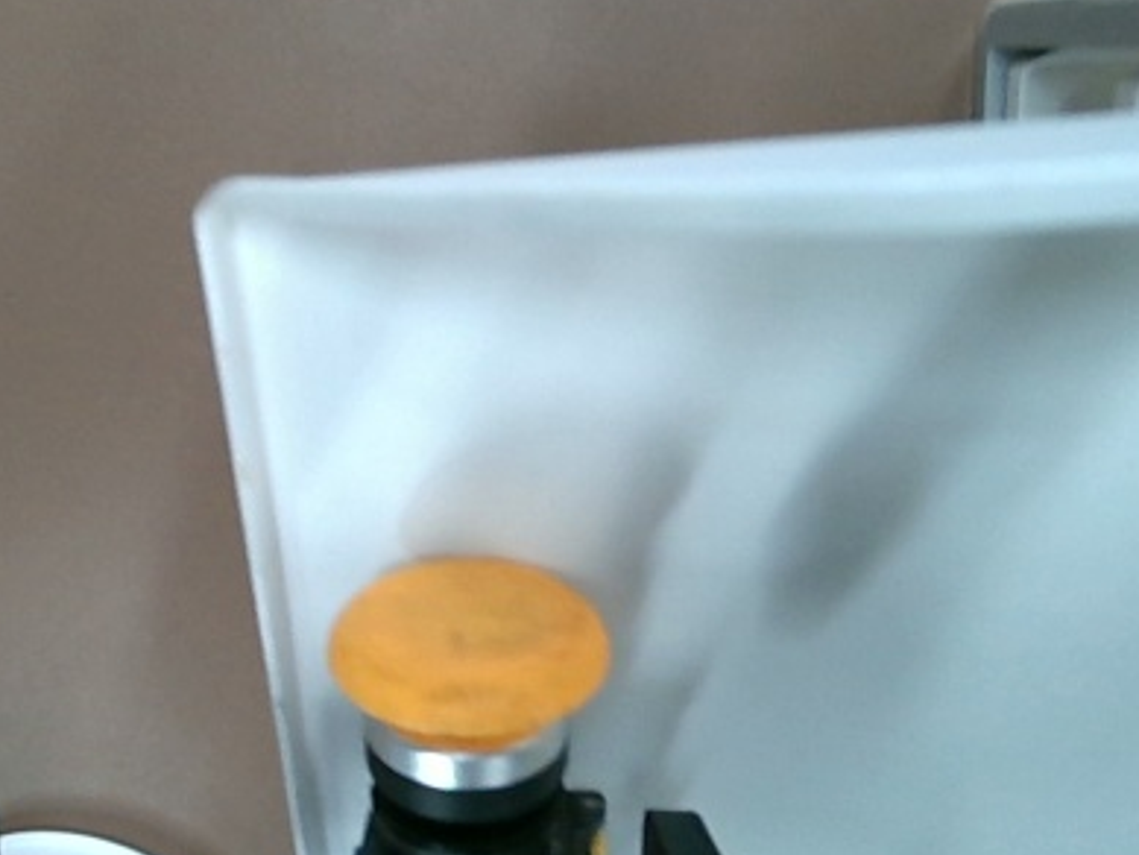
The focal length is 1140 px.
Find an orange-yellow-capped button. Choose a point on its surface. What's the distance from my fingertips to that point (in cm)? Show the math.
Where the fingertips would meet: pixel (331, 841), depth ≈ 16.4 cm
Orange-yellow-capped button: pixel (467, 651), depth ≈ 15.1 cm
Forward = object depth - fingertip depth = 15.1 - 16.4 = -1.3 cm
Right of the fingertips ≈ 1.9 cm
Down from the fingertips ≈ -3.0 cm
Total distance = √(forward² + right² + down²) = √((-1.3)² + 1.9² + (-3.0)²) = 3.8 cm
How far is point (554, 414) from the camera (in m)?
0.16
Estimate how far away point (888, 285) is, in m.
0.15
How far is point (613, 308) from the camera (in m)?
0.15
